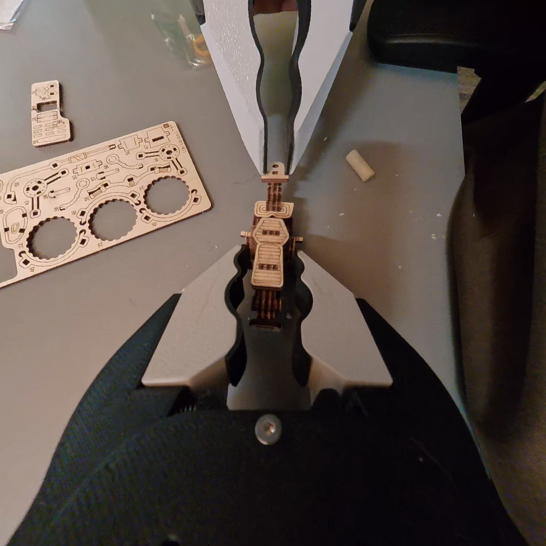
Are the camera and pixel x=358, y=210 separated by more than 10 in?
No.

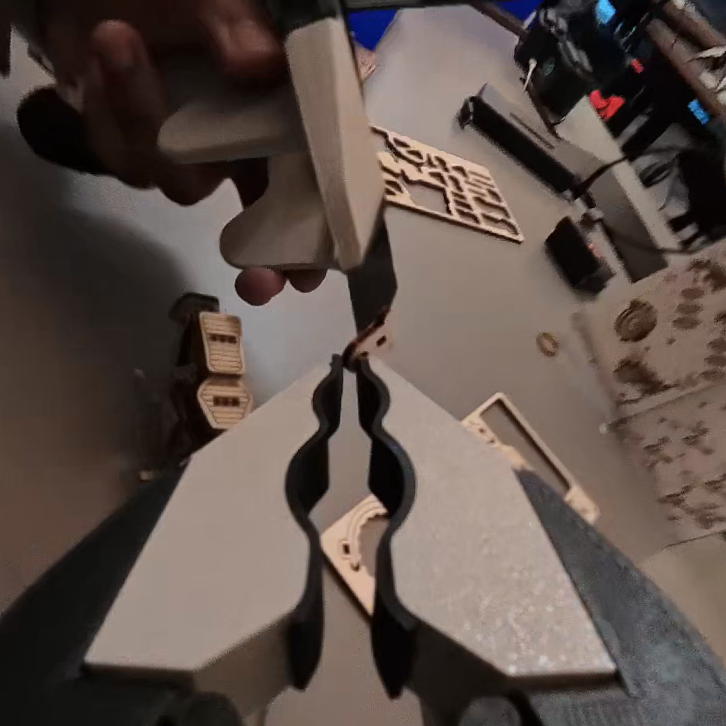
Are the camera and pixel x=104, y=26 separated by more than 9 in?
No.

